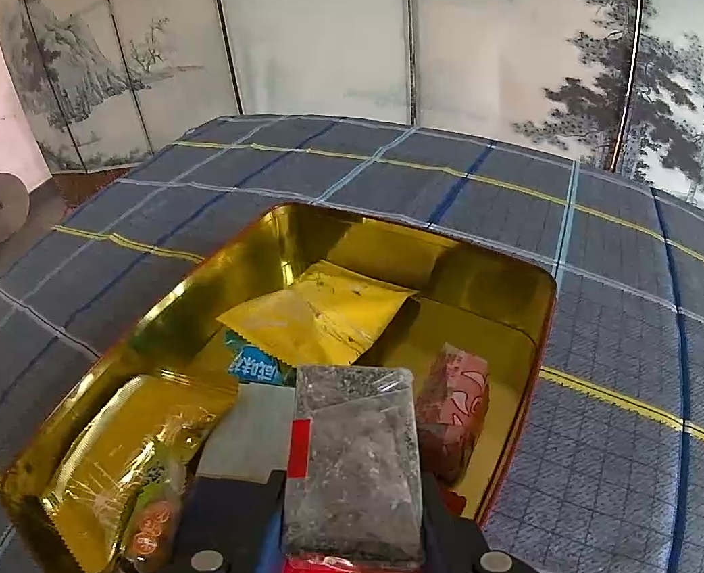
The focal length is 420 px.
distance the surface at column 531, row 333 and the packet seen at column 355, row 446
Use centimeters.
About 15.2 centimeters apart.
If I'm looking through this camera, how far away is the packet seen at column 355, row 446 in centimeters?
Somewhere near 10.4 centimeters.
What is the depth separation between the surface at column 551, row 454 and the surface at column 219, row 60, the farther of the two in centimeters?
Around 86.9 centimeters, I think.
What distance separates the surface at column 28, row 419 from the camera in centimeters?
About 20.4 centimeters.
Estimate depth: the surface at column 531, row 333. Use centimeters.
About 21.8 centimeters.
The surface at column 69, row 73 and the surface at column 275, row 146: which one is nearer to the camera?
The surface at column 275, row 146 is in front.
How far from the camera would you say the surface at column 489, row 143 is in centimeters?
It's roughly 47.5 centimeters from the lens.
I'd like to know the distance between the surface at column 489, row 143 and the surface at column 551, row 454. Use centimeters.
Roughly 40.6 centimeters.
